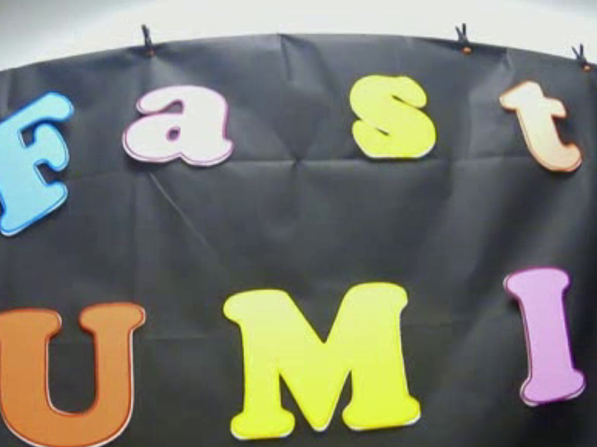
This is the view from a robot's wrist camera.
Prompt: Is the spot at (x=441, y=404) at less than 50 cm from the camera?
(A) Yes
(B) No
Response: (B) No

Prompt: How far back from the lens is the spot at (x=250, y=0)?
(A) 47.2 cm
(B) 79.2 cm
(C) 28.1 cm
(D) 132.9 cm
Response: (D) 132.9 cm

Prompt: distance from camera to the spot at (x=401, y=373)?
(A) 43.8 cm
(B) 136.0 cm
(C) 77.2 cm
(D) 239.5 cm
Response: (C) 77.2 cm

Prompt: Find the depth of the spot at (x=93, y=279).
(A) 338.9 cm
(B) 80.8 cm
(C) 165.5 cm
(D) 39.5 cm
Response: (B) 80.8 cm

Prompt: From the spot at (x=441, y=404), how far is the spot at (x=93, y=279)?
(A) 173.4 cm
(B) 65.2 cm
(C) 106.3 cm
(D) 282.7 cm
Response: (B) 65.2 cm

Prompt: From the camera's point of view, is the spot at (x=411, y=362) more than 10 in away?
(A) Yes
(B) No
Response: (A) Yes

